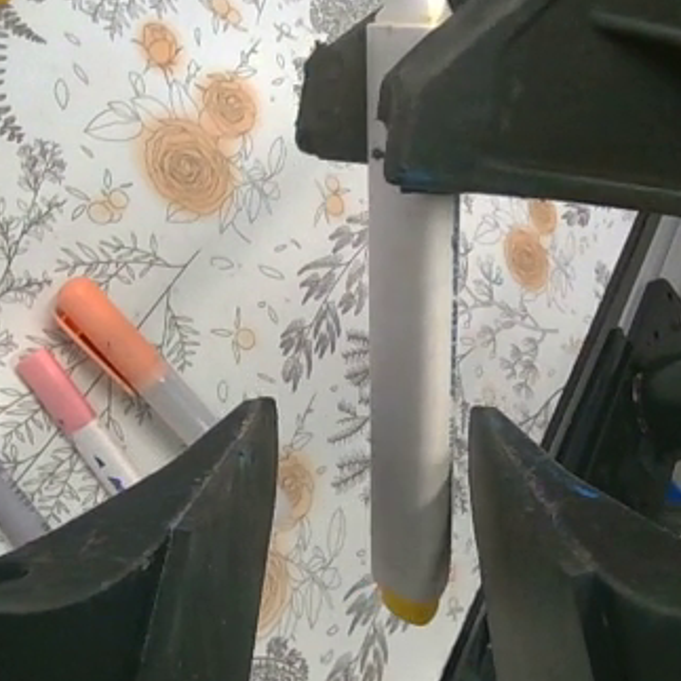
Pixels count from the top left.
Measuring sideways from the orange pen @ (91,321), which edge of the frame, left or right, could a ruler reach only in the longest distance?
Right
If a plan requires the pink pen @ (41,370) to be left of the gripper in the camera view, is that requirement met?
Yes
